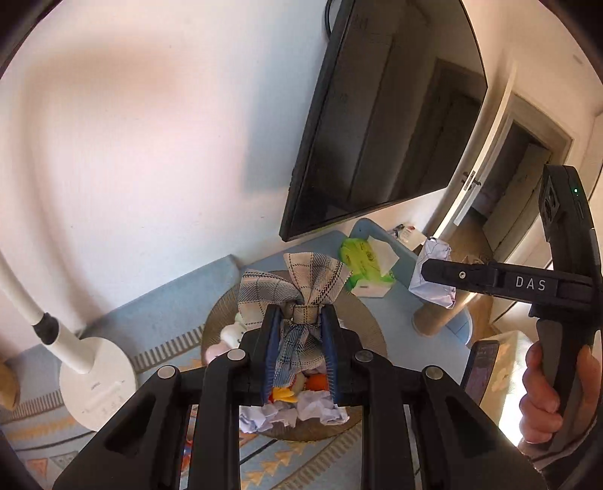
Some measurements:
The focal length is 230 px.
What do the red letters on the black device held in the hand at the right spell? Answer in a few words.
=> DAS, but the letters are white.
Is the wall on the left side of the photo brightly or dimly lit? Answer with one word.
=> Brightly
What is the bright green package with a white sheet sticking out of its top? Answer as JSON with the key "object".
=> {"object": "pack of tissues"}
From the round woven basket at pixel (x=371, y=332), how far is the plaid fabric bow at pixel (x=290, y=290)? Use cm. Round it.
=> 28
